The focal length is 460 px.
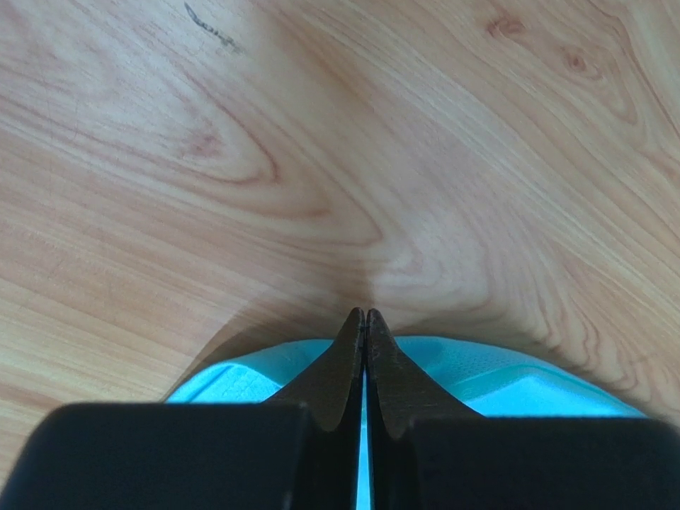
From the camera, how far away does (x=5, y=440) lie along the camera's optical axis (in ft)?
0.591

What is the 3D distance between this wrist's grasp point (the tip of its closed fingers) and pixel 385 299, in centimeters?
1.0

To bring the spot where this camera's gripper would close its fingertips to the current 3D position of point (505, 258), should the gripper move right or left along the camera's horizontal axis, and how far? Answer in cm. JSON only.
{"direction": "right", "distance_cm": 4.6}

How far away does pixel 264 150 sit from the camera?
120 millimetres

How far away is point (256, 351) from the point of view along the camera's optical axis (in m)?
0.163

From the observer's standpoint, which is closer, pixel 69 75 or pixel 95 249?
pixel 69 75

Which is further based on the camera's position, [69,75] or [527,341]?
[527,341]

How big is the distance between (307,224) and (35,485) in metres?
0.107

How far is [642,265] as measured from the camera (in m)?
0.155

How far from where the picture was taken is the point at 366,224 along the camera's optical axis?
13.6 centimetres

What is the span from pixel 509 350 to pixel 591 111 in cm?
9.4

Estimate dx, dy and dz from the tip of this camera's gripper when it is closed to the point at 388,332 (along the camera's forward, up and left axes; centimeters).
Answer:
(-3.1, 0.0, -0.4)

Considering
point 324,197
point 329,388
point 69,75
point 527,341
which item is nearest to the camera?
point 329,388

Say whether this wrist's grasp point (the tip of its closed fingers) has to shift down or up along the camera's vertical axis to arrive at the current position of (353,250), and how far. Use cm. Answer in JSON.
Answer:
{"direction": "up", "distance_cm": 2.2}

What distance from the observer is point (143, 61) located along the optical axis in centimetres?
10.5

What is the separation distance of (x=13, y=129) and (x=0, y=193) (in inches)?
0.75

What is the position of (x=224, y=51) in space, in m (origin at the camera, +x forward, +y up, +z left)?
(0.105, 0.046, 0.026)

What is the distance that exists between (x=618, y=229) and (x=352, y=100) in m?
0.098

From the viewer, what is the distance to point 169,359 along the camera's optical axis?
16.2 cm

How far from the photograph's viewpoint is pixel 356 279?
0.486 ft

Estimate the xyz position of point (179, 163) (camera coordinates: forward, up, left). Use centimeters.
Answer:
(12.1, 2.3, 4.1)

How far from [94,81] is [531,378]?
0.164 meters

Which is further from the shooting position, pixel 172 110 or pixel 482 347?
pixel 482 347

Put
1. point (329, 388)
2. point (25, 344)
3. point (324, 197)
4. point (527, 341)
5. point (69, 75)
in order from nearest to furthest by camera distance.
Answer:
point (329, 388) → point (69, 75) → point (324, 197) → point (25, 344) → point (527, 341)

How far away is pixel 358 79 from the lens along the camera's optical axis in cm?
11.1

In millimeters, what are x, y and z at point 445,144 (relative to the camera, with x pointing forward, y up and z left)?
(123, 30, -29)

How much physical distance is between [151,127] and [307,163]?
39 mm
